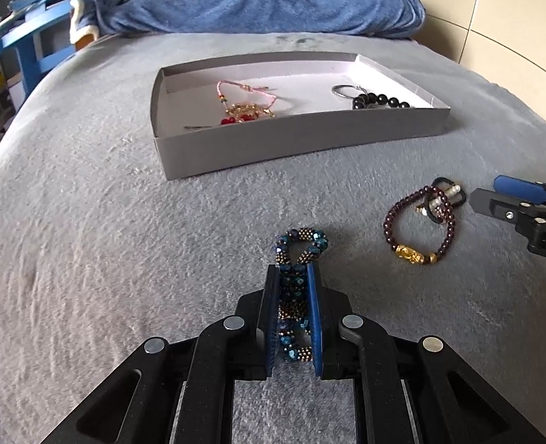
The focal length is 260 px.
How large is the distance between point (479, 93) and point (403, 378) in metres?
0.674

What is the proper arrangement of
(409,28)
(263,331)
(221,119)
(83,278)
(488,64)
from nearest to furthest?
(263,331), (83,278), (221,119), (409,28), (488,64)

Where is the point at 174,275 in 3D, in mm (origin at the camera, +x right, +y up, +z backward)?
(-52, -28, -129)

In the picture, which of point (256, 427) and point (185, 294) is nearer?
point (256, 427)

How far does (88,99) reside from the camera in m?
0.292

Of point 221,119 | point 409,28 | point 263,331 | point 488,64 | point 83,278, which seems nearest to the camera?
point 263,331

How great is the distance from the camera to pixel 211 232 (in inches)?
5.86

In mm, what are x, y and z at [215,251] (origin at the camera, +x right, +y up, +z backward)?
(-32, -16, -140)

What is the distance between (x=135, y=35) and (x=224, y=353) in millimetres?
992

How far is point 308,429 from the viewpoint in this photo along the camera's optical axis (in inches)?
3.18

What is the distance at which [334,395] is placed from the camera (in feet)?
0.298

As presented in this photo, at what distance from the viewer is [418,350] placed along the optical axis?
0.063 metres

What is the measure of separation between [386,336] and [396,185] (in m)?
0.141

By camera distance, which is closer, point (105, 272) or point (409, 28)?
point (105, 272)

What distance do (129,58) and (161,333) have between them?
0.596 metres

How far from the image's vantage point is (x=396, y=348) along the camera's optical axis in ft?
0.230

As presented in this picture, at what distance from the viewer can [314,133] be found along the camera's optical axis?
7.32 inches

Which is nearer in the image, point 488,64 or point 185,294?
point 185,294

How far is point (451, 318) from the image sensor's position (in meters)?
0.110

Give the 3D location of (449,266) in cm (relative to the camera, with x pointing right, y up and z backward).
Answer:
(10.7, -2.9, -13.2)

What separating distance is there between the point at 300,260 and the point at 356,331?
0.214ft

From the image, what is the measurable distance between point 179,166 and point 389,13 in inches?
39.96

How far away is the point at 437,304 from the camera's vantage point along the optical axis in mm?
116
